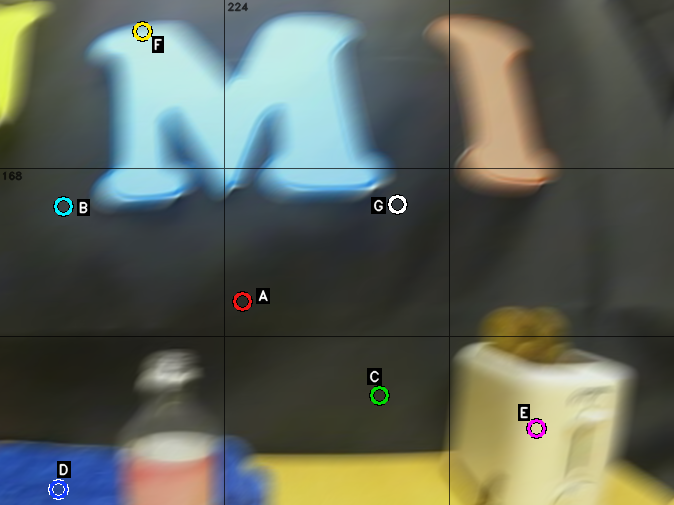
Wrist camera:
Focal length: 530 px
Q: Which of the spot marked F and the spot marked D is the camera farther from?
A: The spot marked F
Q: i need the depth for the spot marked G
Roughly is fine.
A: 26 inches
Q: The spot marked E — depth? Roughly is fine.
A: 16 inches
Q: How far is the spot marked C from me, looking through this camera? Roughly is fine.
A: 25 inches
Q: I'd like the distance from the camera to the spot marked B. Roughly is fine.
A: 24 inches
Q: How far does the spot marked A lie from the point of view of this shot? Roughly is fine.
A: 24 inches
